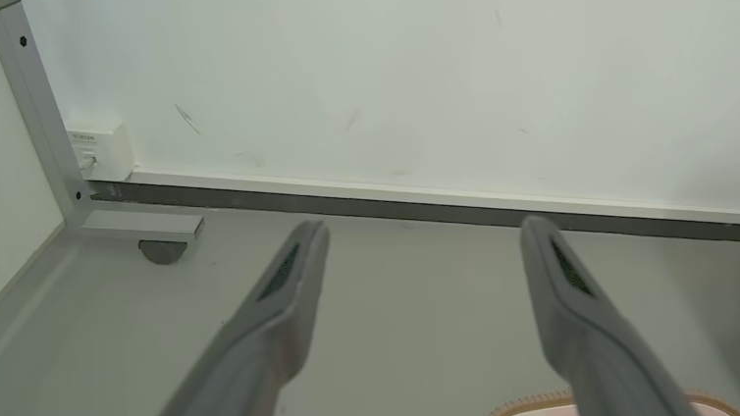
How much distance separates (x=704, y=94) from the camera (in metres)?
0.690

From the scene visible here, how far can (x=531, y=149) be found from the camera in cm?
77.2

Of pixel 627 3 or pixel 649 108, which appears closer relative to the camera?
pixel 627 3

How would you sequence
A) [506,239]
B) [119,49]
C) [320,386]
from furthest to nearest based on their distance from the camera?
[506,239], [119,49], [320,386]

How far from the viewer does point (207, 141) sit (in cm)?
81.0

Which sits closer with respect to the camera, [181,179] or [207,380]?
[207,380]

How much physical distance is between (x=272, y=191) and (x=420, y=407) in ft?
1.440

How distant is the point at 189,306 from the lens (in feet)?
2.305

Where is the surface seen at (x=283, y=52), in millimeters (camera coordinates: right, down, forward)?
(-126, -229, 711)

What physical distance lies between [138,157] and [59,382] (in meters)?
0.378

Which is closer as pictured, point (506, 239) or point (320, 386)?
point (320, 386)

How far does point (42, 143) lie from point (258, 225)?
1.083 ft

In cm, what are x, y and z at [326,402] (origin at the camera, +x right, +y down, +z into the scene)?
(-5.1, 23.6, 58.9)

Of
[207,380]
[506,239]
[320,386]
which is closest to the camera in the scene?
[207,380]

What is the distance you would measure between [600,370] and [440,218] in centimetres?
80.0

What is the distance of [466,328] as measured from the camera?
68.1cm

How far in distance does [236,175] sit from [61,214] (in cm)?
25.7

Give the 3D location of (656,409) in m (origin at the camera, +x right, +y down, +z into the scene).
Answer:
(0.038, 0.027, 0.060)

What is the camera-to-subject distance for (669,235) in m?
0.853

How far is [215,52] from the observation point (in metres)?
0.720

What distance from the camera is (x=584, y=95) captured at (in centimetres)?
70.9

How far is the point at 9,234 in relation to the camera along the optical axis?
609 mm

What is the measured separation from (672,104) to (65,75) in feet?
3.102
